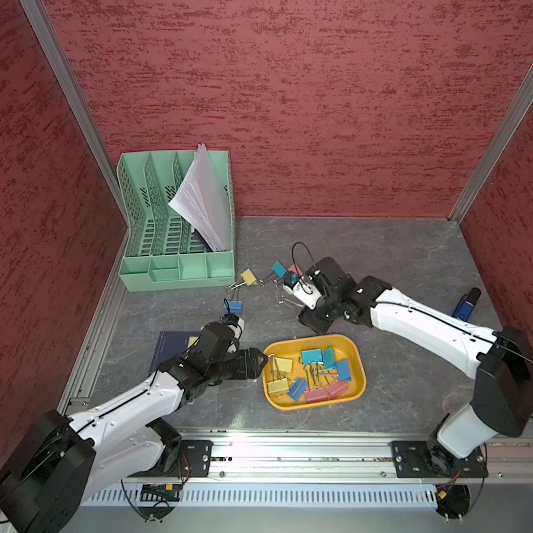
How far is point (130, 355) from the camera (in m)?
0.910
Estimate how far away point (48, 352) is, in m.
0.830
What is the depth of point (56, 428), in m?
0.435
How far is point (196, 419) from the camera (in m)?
0.809
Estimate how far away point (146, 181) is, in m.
1.005
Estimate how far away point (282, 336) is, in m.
0.949
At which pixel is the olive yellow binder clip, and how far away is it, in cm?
(282, 365), 86.8 cm
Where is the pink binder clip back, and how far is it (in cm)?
(319, 394), 84.5 cm
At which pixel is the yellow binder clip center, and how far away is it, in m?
(276, 385), 0.835 m
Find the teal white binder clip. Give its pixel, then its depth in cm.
(309, 357), 89.1 cm
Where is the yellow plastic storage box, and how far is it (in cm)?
(313, 372), 87.6 cm
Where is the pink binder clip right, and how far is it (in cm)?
(337, 389), 83.1 cm
